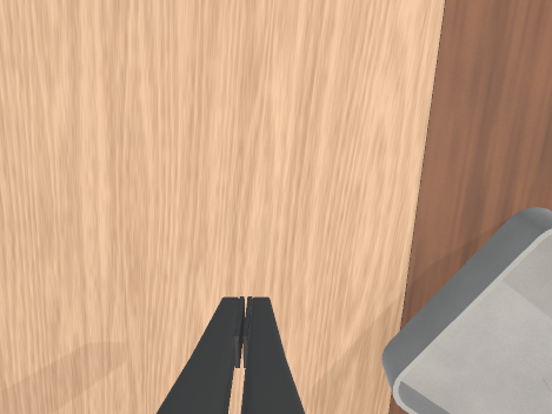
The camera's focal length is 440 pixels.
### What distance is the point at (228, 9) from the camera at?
about 16.9 cm

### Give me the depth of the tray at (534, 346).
about 20.7 cm

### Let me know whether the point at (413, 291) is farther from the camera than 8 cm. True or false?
true

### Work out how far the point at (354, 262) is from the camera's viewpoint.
about 19.9 cm

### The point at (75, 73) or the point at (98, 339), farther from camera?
the point at (98, 339)

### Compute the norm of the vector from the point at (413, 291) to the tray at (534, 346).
about 6.5 cm

